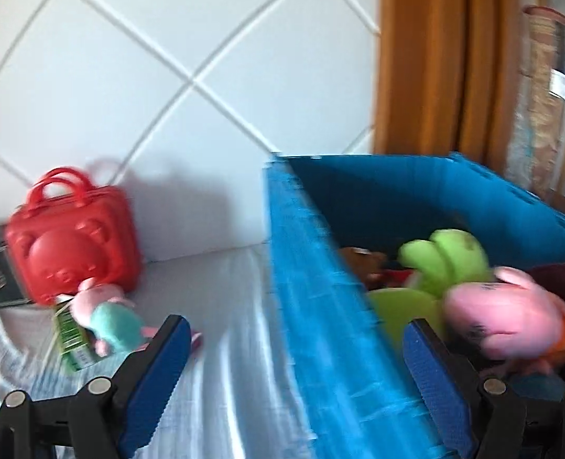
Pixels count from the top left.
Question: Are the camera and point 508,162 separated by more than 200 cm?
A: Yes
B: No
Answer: B

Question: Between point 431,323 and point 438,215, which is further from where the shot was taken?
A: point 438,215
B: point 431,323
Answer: A

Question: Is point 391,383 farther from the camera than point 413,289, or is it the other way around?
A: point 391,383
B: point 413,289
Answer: B

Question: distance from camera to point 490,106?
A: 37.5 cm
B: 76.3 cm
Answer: B

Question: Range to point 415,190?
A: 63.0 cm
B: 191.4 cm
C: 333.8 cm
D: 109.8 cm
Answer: A

